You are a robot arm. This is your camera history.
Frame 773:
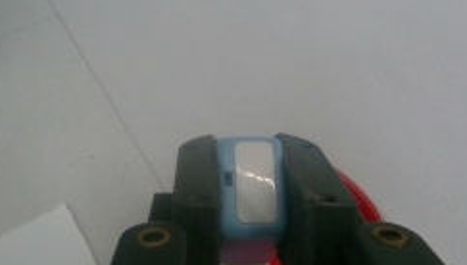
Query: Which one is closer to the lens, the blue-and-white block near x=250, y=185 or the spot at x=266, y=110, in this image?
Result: the blue-and-white block near x=250, y=185
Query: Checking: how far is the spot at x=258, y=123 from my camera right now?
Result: 178 mm
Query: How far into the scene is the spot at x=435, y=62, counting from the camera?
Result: 204 mm
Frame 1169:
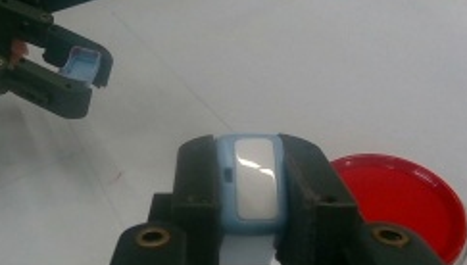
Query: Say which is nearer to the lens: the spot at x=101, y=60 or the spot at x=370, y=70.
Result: the spot at x=101, y=60
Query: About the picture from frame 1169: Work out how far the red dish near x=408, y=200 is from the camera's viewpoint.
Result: 210 mm
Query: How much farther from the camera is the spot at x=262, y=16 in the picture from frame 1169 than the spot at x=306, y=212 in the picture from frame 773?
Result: 325 mm
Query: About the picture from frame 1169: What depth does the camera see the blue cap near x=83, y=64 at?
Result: 224 mm
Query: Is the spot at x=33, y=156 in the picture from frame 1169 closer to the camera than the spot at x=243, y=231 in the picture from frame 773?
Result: no
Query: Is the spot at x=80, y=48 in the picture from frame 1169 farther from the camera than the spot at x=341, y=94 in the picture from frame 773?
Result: yes
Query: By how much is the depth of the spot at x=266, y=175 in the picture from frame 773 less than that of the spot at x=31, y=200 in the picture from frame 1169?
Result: 158 mm
